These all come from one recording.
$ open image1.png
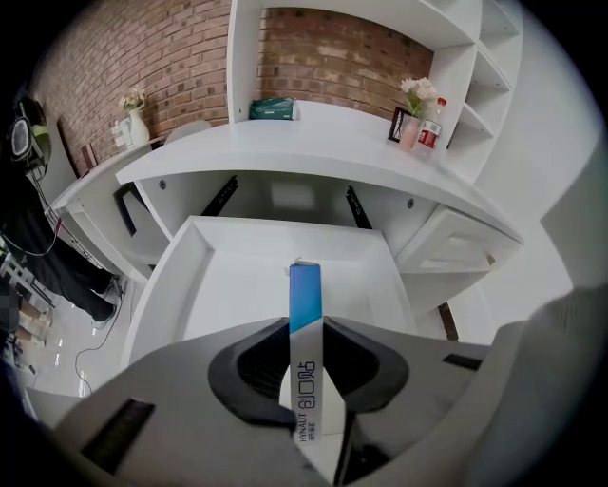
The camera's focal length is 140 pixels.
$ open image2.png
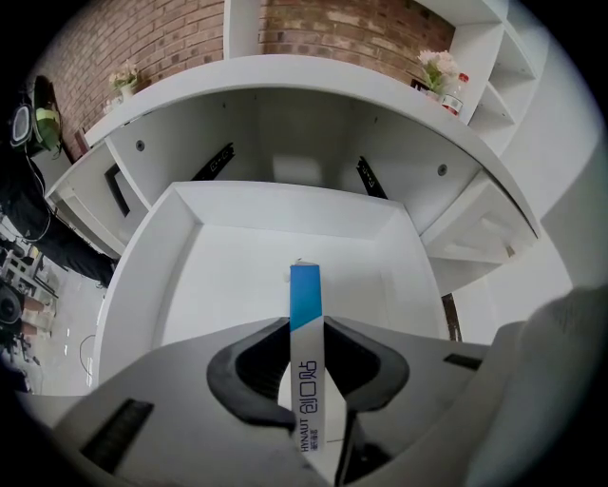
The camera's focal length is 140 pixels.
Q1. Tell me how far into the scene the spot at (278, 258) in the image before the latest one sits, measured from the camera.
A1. 274 millimeters.

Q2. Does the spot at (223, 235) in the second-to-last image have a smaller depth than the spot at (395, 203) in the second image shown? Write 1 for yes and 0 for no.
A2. 0

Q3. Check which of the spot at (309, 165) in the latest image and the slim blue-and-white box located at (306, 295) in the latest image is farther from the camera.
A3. The spot at (309, 165) in the latest image.

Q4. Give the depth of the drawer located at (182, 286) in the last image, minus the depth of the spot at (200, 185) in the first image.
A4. -96 millimeters.

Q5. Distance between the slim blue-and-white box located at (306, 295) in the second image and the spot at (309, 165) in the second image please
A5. 529 millimeters.

